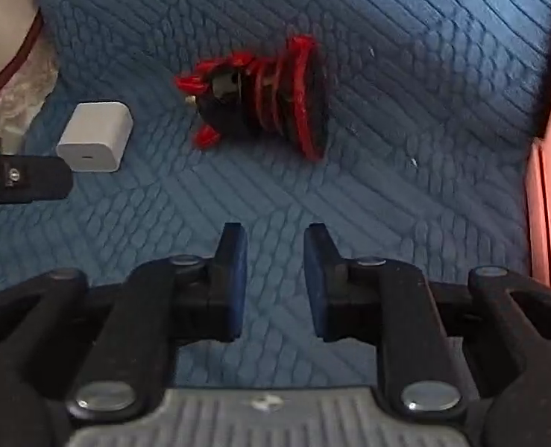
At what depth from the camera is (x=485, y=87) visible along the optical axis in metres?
0.302

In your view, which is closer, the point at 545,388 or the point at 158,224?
the point at 545,388

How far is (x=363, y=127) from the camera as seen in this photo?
1.147 ft

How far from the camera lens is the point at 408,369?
0.068m

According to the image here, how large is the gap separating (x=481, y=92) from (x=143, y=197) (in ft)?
0.686

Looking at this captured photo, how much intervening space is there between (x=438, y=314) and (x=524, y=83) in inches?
9.88

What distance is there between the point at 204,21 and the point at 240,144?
82mm

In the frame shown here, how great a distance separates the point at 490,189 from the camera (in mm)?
293

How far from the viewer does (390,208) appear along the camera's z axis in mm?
295

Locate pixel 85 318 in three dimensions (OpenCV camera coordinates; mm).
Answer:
(-30, 16, 86)

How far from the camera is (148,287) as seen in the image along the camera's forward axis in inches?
3.54

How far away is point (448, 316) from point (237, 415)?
0.045m

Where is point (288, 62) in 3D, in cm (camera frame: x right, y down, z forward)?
(0.8, -9.4, 31.5)

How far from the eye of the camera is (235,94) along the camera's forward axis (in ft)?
1.053

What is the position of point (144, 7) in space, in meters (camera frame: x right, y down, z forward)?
(-0.085, -0.137, 0.332)

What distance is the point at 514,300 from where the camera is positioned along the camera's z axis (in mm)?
87

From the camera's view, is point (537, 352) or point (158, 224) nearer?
point (537, 352)

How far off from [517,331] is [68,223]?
291 mm

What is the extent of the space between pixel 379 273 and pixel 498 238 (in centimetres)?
20.1

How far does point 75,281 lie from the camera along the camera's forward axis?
0.090 metres
